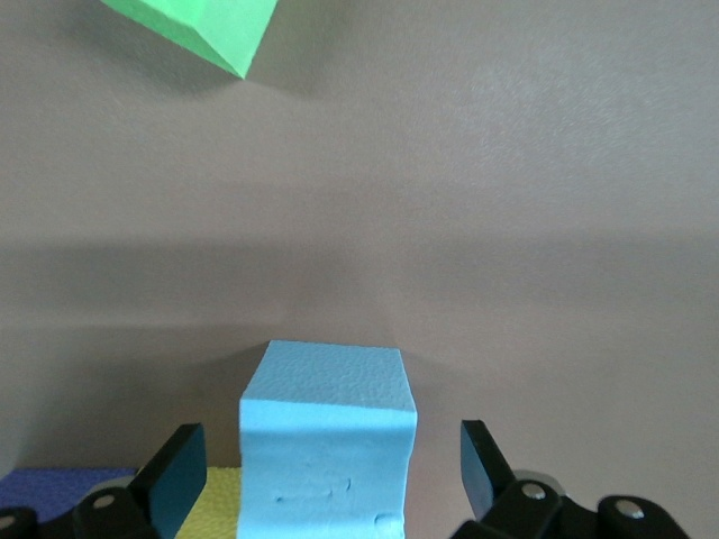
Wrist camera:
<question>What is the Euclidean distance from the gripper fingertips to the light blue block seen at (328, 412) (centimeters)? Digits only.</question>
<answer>3.1</answer>
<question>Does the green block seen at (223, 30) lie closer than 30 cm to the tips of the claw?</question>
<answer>yes</answer>
